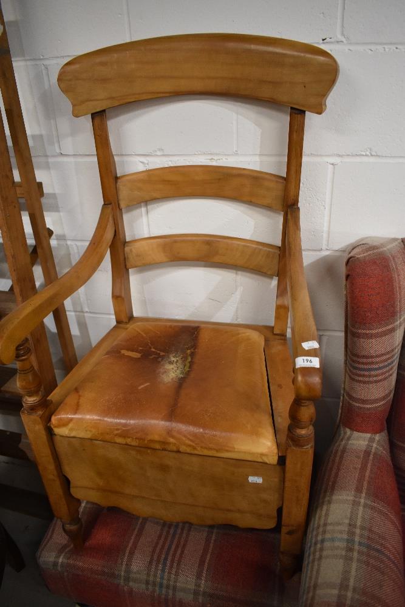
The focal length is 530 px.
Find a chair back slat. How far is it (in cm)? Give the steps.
Location: (201, 72)
Opposite edges: (60, 74), (337, 67)
Size in the image = √((337 - 60)² + (74 - 67)²) = 277 px
Physical size ≈ 57.9 cm
Depth = focal length × physical size / size in the image = 530 × 57.9 / 277 = 110.8 cm
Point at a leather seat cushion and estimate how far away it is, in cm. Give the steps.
Location: (178, 393)
Opposite edges: (68, 395), (267, 391)
Size in the image = √((267 - 68)² + (395 - 391)²) = 199 px
Physical size ≈ 38.8 cm
Depth = focal length × physical size / size in the image = 530 × 38.8 / 199 = 103.3 cm
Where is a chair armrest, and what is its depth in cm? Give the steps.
Location: (300, 314)
Opposite edges: (291, 206), (309, 399)
Size in the image = √((309 - 291)² + (399 - 206)²) = 194 px
Physical size ≈ 33.7 cm
Depth = focal length × physical size / size in the image = 530 × 33.7 / 194 = 92.1 cm
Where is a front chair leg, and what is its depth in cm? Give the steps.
Location: (45, 445)
Opposite edges: (17, 346), (76, 547)
Size in the image = √((76 - 17)² + (547 - 346)²) = 209 px
Physical size ≈ 41.3 cm
Depth = focal length × physical size / size in the image = 530 × 41.3 / 209 = 104.7 cm
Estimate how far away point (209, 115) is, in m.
1.230
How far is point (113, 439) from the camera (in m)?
1.003
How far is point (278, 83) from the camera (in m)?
1.087
